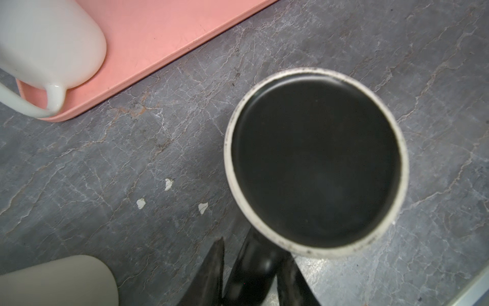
In the camera view, which side of the handle at (x=56, y=91), right or left, faces toward the gripper?
A: right B: left
Answer: A: right
To drag the mug at (x=53, y=47) away from the centre of the photo, which way should it be pulled, right or left?
A: right B: left
Answer: B: left
For someone looking through this camera's viewfinder, is the pink tray at (x=151, y=31) on their left or right?
A: left B: right
Answer: A: left
If the handle at (x=56, y=91) were moved to the opposite side of the gripper, would it then be to the right of the gripper from the camera's view?
A: no B: yes
Answer: B: yes
If someone accidentally deleted half the image and the part of the pink tray at (x=151, y=31) vanished, which half went, right or left?
A: right B: left
Answer: B: left
